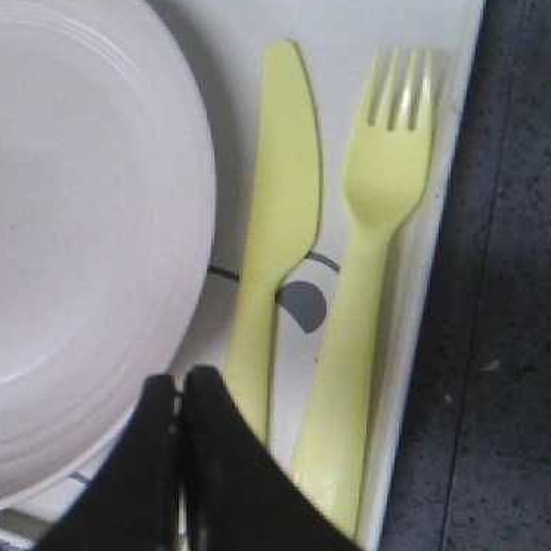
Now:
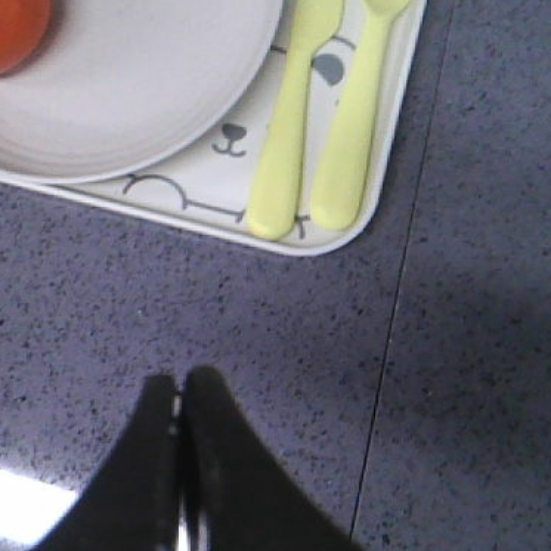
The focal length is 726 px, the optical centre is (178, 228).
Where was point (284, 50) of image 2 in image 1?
[234, 276]
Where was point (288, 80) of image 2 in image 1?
[244, 324]
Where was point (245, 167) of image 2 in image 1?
hidden
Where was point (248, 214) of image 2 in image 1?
out of view
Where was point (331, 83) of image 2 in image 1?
[307, 329]
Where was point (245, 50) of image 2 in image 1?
[182, 279]
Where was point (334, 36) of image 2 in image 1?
[308, 254]
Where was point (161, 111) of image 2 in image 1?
[72, 370]
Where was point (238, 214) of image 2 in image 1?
hidden
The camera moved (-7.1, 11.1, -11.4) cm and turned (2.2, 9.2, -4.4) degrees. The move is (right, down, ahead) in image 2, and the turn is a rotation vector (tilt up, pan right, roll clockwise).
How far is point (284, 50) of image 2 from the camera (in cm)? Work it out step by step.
Same point in image 1: (234, 276)
Lens distortion: small
Corrected for the turn = (234, 276) rotated by (-2.2, -9.2, 4.4) degrees = (112, 304)
Shift in y = 304 - 50 = 254 px
Pixels from centre = 304 - 228 = 76 px
Depth = (focal length · move down - pixels from centre · move ahead) / shift = (726 · 11.1 - 76 · (-11.4)) / 254 = (8058.6 - (-866.4)) / 254 = 8925 / 254 = 35.1 cm
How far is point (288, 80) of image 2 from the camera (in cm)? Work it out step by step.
Same point in image 1: (244, 324)
Lens distortion: small
Corrected for the turn = (244, 324) rotated by (-2.2, -9.2, 4.4) degrees = (119, 353)
Shift in y = 353 - 80 = 273 px
Pixels from centre = 353 - 228 = 125 px
Depth = (focal length · move down - pixels from centre · move ahead) / shift = (726 · 11.1 - 125 · (-11.4)) / 273 = (8058.6 - (-1425)) / 273 = 9483.6 / 273 = 34.7 cm
